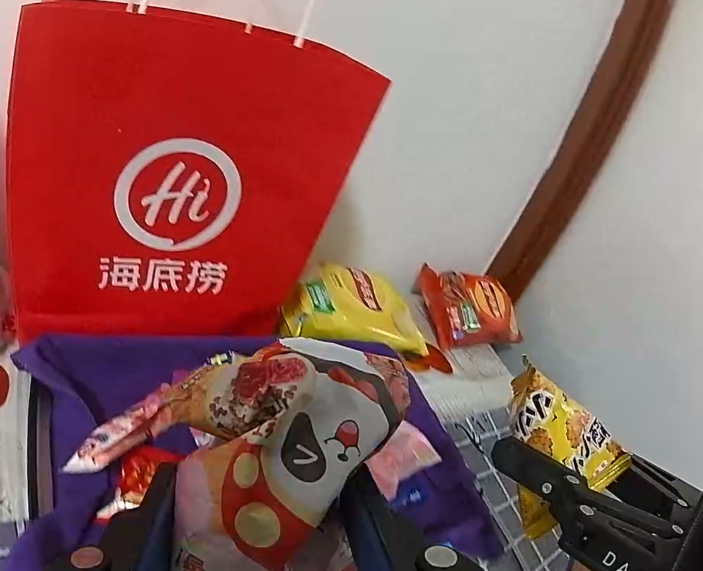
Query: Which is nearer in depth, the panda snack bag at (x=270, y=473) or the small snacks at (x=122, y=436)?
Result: the panda snack bag
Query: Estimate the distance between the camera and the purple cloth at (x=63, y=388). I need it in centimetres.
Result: 24.1 cm
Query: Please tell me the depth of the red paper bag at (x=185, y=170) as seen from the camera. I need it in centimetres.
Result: 25.5 cm
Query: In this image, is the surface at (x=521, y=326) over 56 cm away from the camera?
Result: yep
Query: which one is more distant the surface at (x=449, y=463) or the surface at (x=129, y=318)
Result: the surface at (x=449, y=463)
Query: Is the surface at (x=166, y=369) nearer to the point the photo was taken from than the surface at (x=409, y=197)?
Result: yep
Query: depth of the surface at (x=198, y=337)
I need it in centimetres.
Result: 33.4 cm
